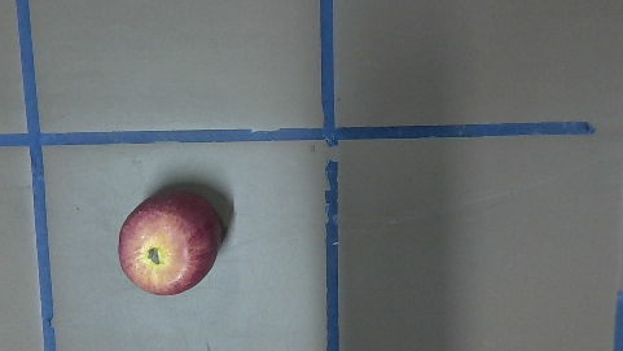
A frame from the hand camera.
Input: Edge to edge, how wide is the red apple?
1. 81 mm
2. 39 mm
3. 19 mm
4. 168 mm
Output: 1
Input: distance from camera to the red apple?
1. 292 mm
2. 433 mm
Output: 2
